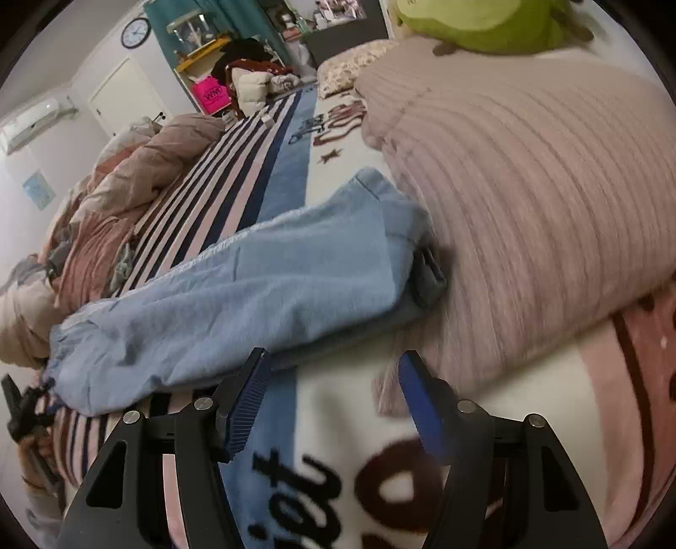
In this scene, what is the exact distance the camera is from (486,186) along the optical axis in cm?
10.1

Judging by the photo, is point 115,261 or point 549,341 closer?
point 549,341

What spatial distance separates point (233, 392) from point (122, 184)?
2.858ft

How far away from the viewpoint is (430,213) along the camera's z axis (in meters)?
0.149

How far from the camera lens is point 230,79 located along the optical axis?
136.7cm

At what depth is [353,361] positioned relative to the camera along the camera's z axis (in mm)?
147

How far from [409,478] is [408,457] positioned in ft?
0.037

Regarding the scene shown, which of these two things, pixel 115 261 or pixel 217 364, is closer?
pixel 217 364

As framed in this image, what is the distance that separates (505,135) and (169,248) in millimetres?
469

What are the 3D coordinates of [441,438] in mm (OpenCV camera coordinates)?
(31, 44, 61)

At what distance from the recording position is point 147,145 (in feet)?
2.013

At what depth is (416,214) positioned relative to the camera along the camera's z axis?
0.122 meters

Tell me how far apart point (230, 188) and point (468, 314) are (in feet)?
1.459

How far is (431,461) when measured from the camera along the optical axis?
0.315 ft

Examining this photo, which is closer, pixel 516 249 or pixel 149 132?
pixel 516 249

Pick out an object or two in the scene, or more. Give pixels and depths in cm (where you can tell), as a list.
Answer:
- big ribbed pink pillow (527, 190): 8.0 cm
- cuffs (380, 198)
- striped blanket (237, 178): 44.5 cm

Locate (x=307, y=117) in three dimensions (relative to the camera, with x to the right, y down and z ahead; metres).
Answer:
(-0.062, -0.407, 0.531)

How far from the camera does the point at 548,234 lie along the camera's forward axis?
0.072 meters
